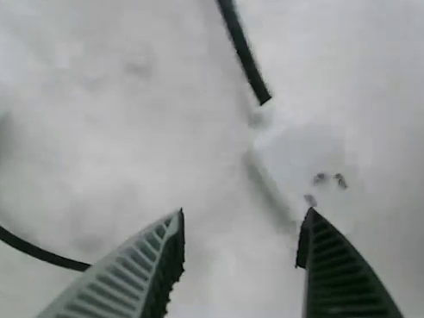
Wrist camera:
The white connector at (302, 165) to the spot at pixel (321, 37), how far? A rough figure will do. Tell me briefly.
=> About 46 mm, straight-line.
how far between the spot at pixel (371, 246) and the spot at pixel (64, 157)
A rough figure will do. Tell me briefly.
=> approx 125 mm
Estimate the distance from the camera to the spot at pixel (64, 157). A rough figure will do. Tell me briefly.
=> About 145 mm.
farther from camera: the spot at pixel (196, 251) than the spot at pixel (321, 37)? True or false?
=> True
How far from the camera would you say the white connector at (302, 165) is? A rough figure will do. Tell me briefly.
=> Around 147 mm.
